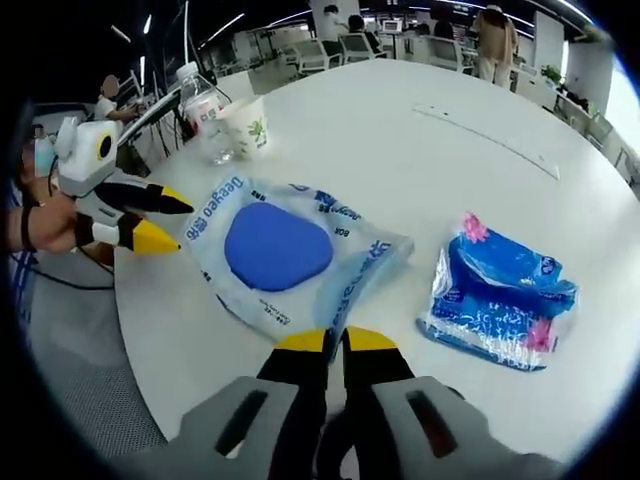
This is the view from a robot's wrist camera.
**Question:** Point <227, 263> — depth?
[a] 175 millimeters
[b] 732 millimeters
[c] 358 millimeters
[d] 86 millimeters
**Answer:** a

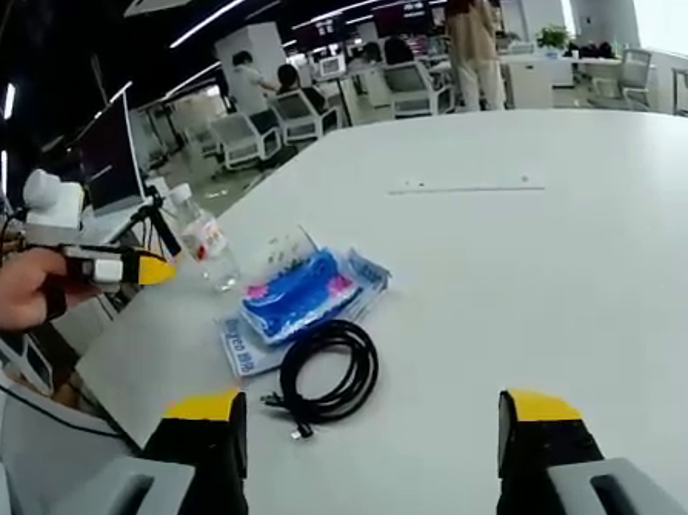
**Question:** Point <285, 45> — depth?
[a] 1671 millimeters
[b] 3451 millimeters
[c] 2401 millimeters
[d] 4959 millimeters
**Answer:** d

